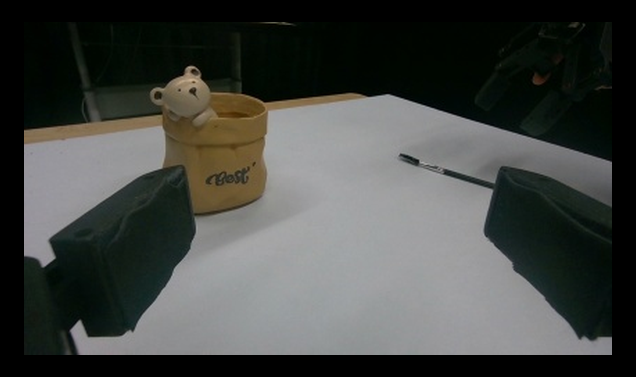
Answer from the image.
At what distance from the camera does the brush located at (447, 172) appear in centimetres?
35.6
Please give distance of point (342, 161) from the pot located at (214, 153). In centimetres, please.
17.5
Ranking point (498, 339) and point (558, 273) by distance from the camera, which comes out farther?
point (498, 339)
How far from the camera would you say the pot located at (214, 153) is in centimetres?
21.0
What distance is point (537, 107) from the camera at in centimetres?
29.0
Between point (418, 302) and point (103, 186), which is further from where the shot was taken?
point (103, 186)
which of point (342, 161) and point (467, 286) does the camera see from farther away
point (342, 161)
